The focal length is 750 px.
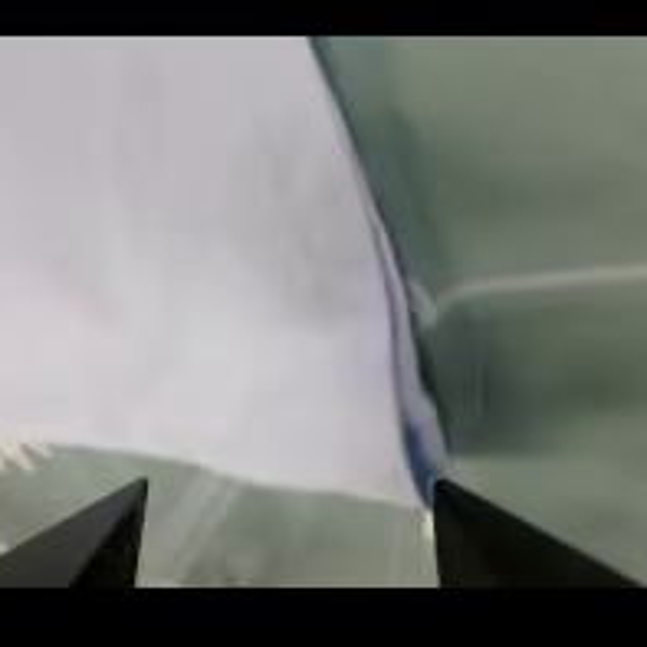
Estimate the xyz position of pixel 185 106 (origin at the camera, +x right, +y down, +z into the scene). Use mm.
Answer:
(-27, -43, 149)

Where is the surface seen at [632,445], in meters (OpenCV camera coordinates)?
(0.063, 0.025, 0.156)

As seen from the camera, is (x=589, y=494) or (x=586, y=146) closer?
(x=586, y=146)

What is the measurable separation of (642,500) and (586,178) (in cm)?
7.8

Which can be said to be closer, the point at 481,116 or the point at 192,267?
the point at 481,116

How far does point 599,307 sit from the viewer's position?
0.457 feet

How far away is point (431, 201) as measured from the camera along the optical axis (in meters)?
0.14

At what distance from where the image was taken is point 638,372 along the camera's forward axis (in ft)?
0.47

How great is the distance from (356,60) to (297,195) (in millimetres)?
31

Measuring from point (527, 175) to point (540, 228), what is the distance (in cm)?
1.0

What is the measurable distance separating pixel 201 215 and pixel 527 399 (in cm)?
8.1

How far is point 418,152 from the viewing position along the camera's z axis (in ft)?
0.45

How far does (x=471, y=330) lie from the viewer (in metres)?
0.15

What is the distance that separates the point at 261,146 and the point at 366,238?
2.7 cm

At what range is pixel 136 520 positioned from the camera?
0.18 meters

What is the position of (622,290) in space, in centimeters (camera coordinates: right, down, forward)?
(5.2, -0.6, 13.5)

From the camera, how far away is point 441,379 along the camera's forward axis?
0.547 ft

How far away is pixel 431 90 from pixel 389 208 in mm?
25

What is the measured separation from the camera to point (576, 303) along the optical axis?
0.463 ft

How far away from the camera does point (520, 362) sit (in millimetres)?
155
